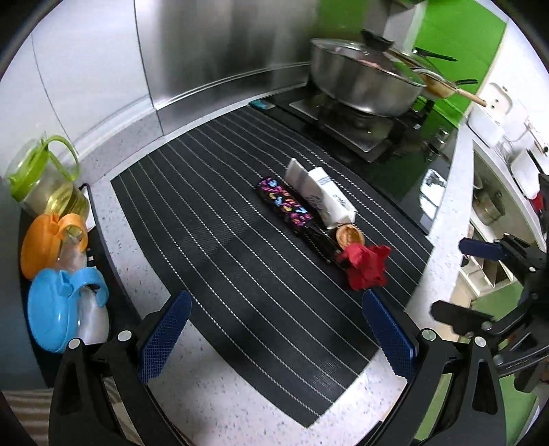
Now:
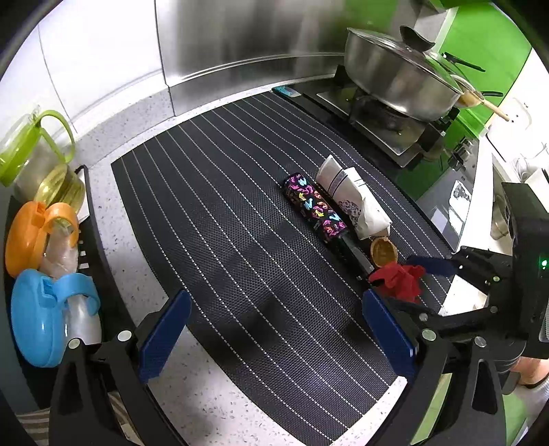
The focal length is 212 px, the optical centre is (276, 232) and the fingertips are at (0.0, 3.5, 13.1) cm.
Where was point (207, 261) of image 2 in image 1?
[198, 256]
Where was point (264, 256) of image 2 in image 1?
[244, 249]
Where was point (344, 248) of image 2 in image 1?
[311, 236]
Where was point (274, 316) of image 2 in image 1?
[262, 304]
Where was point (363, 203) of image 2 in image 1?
[324, 196]
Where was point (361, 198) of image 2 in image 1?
[321, 191]
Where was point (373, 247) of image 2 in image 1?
[340, 233]
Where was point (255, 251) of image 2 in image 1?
[237, 245]
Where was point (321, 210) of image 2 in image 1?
[289, 206]
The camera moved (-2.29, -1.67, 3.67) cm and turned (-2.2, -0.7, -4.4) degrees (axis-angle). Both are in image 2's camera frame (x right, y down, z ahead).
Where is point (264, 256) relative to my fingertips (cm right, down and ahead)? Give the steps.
Match in image 1: (244, 249)
Lens distortion: small
Corrected for the turn = (244, 249) rotated by (2.2, 0.7, 4.4) degrees = (246, 238)
Shift in x = 246 - 264 = -18 px
Pixels from centre = 246 - 276 = -30 px
Depth = (focal length · move right - pixels from centre · move ahead) / shift = (212 · (-2.29) - (-30) · 3.67) / (-18) = (-485.48 - (-110.1)) / (-18) = -375.38 / (-18) = 20.9 cm
Right of the camera = (x - centre x) · depth / focal length = (264 - 276) · 20.9 / 212 = -1.2 cm
Down from the camera = (y - centre y) · depth / focal length = (256 - 232) · 20.9 / 212 = 2.4 cm
Offset = (right, down, depth) - fingertips = (-1.2, 2.4, 20.9) - (0.0, 3.5, 13.1) = (-1.2, -1.1, 7.8) cm
Between the fingers? no
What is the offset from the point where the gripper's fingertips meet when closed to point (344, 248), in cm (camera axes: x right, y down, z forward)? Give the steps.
Match in image 1: (311, 236)
Lens distortion: too large to triangulate
Depth ≈ 19.7 cm
Right of the camera ≈ 6.5 cm
Down from the camera ≈ 1.5 cm
Offset = (right, down, depth) - fingertips = (6.5, 1.5, 19.7) - (0.0, 3.5, 13.1) = (6.5, -2.0, 6.6) cm
Between the fingers? no
